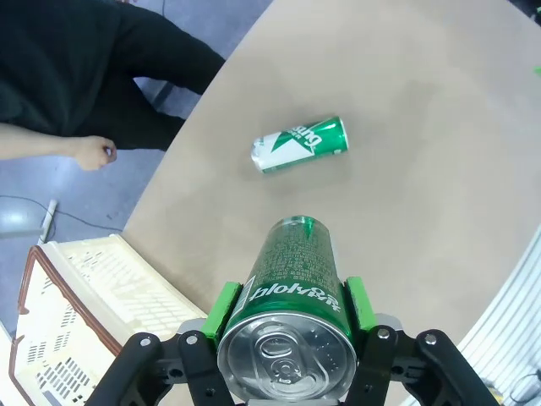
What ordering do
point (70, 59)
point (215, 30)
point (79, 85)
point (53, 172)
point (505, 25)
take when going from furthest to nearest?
point (53, 172) → point (215, 30) → point (79, 85) → point (70, 59) → point (505, 25)

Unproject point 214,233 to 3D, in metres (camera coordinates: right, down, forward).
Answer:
(-0.091, 0.042, 0.494)

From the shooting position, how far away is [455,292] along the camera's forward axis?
0.404 metres

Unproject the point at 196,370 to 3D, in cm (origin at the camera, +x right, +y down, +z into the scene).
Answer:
(-2.3, 5.0, 8.4)

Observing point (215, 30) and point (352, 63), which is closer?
point (352, 63)

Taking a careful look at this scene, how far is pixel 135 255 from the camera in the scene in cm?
52.1

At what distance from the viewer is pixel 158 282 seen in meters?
0.500

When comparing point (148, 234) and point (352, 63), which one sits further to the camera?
point (148, 234)

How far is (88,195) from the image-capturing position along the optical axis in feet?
5.330

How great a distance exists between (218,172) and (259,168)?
0.086 m

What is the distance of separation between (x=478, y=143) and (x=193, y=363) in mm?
488

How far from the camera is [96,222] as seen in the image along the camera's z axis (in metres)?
1.611

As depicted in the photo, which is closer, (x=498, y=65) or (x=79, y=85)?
(x=498, y=65)

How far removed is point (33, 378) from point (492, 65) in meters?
1.076

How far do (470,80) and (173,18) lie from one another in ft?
5.564

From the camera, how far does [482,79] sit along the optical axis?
1.266 feet

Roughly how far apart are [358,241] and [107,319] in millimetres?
366

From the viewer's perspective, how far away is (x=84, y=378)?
1.805ft

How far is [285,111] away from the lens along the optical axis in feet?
1.522

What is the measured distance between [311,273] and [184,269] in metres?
0.427

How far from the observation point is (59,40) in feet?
1.442

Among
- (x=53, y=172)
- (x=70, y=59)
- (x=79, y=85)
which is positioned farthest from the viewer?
(x=53, y=172)

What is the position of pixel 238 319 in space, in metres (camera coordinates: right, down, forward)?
(-0.010, 0.037, 0.098)
